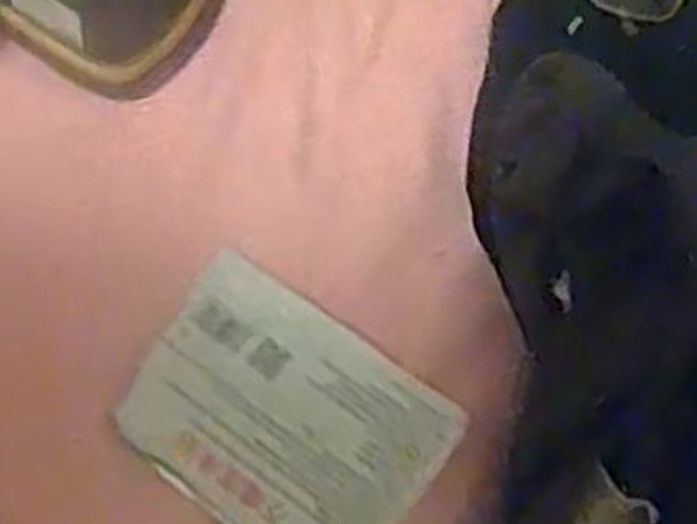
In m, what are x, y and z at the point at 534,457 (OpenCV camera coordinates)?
(0.076, 0.080, 0.498)

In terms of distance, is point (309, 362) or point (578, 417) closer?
point (578, 417)

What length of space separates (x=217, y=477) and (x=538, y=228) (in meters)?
0.173

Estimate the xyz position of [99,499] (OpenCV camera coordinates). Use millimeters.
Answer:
(-106, 101, 513)

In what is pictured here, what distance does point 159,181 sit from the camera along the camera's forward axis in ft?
1.878

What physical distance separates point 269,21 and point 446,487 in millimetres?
242

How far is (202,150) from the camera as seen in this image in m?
0.580

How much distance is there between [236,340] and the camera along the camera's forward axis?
0.543 meters

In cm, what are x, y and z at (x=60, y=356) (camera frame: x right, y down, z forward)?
(-12.9, 4.2, 53.7)

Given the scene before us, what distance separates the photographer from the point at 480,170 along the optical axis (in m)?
0.537

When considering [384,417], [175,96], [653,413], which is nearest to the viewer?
[653,413]

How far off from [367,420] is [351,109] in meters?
0.160

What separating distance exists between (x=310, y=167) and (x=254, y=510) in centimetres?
17.0

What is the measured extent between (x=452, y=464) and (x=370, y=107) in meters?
0.183

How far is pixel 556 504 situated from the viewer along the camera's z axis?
50.3cm

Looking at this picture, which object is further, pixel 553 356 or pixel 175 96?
pixel 175 96

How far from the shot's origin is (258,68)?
0.592m

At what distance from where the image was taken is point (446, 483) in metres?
0.515

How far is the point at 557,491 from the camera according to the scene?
50.1 cm

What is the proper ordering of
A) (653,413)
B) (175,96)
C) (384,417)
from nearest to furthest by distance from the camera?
1. (653,413)
2. (384,417)
3. (175,96)

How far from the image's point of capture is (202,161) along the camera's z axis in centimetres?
57.9

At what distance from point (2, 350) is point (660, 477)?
288mm

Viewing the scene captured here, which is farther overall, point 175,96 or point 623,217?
point 175,96
